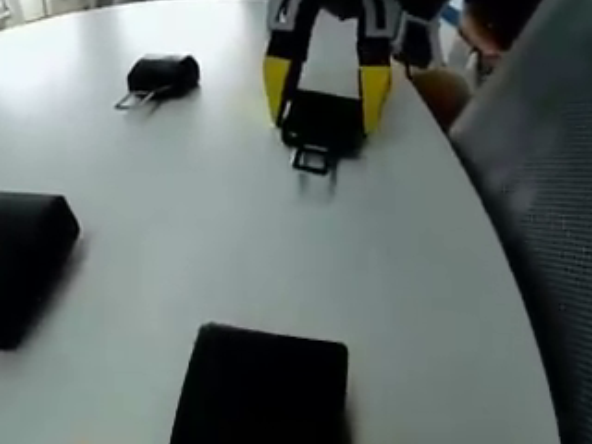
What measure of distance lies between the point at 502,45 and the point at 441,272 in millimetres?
1039

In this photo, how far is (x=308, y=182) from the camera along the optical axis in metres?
0.224

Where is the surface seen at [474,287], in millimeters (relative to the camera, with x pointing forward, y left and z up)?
(181, -90, -30)

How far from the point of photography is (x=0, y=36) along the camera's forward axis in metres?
0.548

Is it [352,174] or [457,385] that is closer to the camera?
[457,385]

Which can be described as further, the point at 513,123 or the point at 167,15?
the point at 167,15

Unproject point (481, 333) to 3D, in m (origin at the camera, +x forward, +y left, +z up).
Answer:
(0.162, -0.087, -0.048)

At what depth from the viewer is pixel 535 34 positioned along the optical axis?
22.1cm

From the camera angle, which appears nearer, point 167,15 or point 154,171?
point 154,171

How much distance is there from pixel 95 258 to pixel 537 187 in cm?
26.0

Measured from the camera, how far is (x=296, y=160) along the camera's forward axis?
0.235 m

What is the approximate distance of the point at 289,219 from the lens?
201mm

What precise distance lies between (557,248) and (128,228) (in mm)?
239

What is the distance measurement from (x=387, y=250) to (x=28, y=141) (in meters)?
0.265

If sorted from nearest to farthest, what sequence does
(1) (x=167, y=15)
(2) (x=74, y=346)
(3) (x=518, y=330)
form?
(2) (x=74, y=346) → (3) (x=518, y=330) → (1) (x=167, y=15)

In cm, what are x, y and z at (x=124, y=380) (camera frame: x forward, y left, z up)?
(12.9, 6.4, -5.9)

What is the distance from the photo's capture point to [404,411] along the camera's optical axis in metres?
0.133

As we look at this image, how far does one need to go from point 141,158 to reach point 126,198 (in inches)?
1.57

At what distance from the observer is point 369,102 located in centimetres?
24.8

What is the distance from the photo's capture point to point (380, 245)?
194 mm

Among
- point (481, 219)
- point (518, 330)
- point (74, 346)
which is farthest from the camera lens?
point (481, 219)

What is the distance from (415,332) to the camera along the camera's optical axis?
0.159 metres
